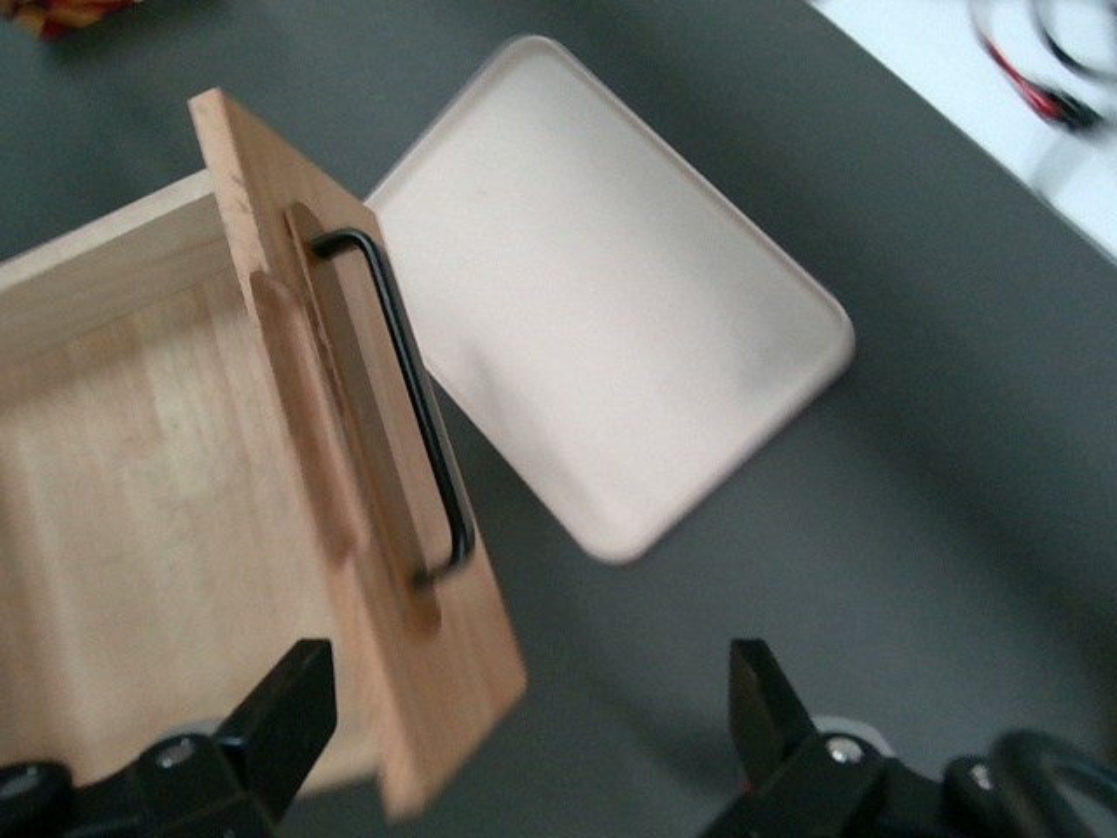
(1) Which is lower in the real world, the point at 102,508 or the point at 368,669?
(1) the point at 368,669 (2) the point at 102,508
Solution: 2
